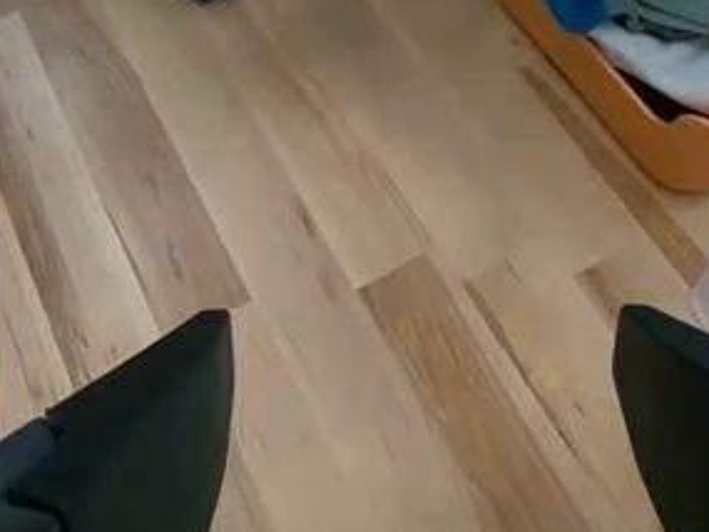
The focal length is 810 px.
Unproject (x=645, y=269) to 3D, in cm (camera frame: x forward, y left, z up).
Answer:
(37.6, -13.6, -0.1)

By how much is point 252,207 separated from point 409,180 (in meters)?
0.079

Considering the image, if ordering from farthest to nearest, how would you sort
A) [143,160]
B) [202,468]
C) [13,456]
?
1. [143,160]
2. [202,468]
3. [13,456]

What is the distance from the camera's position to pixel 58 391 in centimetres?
36.7

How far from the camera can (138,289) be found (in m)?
0.385

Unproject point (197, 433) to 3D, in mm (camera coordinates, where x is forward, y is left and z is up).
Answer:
(88, 17, -18)

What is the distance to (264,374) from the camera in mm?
366

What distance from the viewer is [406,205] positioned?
0.397 meters

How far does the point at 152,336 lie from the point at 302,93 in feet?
0.493

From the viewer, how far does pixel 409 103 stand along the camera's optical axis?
0.420 metres

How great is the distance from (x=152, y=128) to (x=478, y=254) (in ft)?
0.602

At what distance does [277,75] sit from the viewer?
0.432 m

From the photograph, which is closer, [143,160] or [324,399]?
[324,399]

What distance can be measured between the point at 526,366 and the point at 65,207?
0.781 ft

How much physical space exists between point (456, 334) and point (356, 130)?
0.120m

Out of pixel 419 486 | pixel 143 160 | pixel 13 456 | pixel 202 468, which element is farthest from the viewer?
pixel 143 160

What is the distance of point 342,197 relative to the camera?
0.400 meters

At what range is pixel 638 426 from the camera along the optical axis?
0.327 feet

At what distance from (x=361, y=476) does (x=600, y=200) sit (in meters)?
0.174

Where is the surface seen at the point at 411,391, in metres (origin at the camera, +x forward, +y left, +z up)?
(0.359, -0.025, -0.055)

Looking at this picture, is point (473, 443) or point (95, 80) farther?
point (95, 80)

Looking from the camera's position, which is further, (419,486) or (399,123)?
(399,123)

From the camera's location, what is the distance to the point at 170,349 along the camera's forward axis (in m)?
0.091
